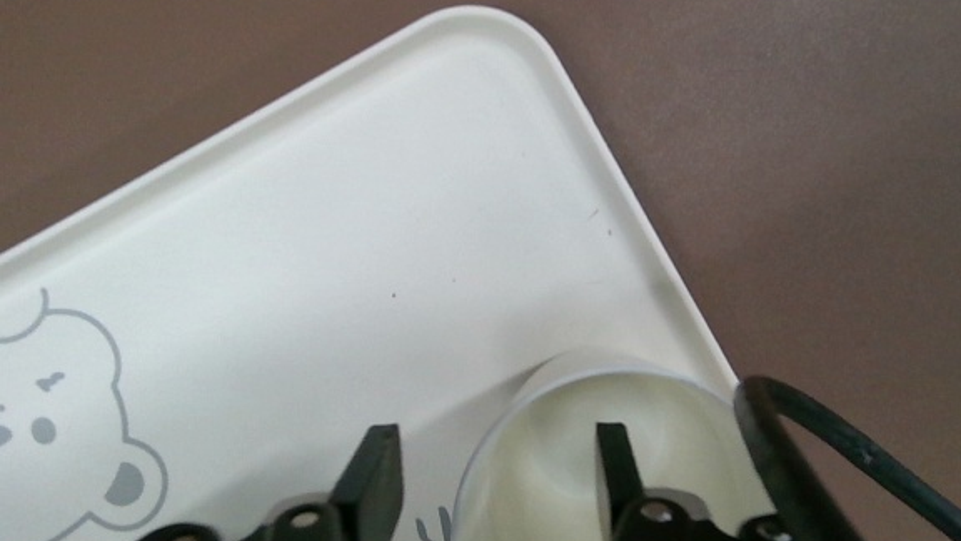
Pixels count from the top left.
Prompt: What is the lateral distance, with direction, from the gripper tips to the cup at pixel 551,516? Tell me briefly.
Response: Estimate: 0.6 inches to the right.

